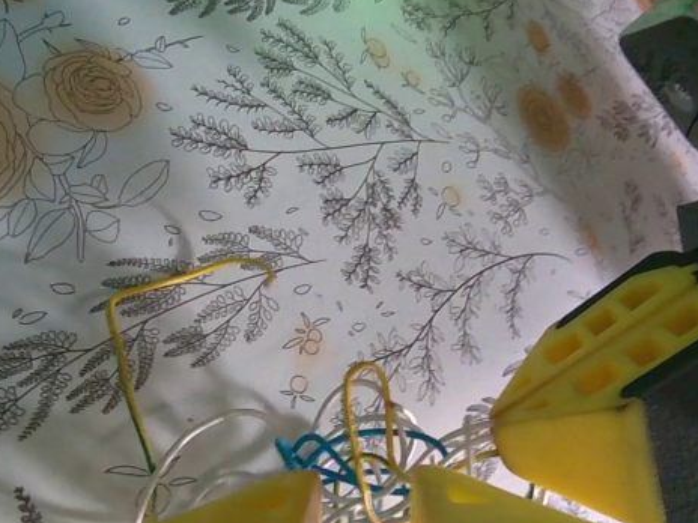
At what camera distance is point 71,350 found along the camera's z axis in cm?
14.6

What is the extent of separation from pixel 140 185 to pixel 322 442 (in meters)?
0.09

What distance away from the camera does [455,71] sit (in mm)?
274

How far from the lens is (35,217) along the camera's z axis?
5.96 inches

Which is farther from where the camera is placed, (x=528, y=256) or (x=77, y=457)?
(x=528, y=256)

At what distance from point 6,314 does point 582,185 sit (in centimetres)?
26.8

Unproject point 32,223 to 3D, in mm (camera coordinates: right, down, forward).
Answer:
(-81, -10, 150)

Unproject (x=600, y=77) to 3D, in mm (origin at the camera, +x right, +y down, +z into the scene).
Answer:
(153, -112, 357)

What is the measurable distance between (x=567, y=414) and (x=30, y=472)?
0.12m

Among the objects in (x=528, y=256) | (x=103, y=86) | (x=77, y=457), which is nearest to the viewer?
(x=77, y=457)

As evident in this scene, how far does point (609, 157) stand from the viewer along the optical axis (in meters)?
0.33

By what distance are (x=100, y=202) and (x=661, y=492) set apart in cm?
15.6

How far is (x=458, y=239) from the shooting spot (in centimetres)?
23.9

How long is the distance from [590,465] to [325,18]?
189 mm

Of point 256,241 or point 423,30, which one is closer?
point 256,241

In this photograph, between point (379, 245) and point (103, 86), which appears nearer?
point (103, 86)

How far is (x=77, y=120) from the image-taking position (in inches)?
6.53

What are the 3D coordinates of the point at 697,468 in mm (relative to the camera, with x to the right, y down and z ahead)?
(74, 44, 121)

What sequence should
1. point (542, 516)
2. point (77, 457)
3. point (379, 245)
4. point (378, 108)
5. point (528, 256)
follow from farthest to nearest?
point (528, 256) > point (378, 108) > point (379, 245) > point (77, 457) > point (542, 516)

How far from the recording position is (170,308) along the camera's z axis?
6.43 inches

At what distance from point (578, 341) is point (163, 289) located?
0.375 ft

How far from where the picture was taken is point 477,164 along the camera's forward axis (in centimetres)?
26.1

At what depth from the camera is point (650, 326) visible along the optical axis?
0.445 feet
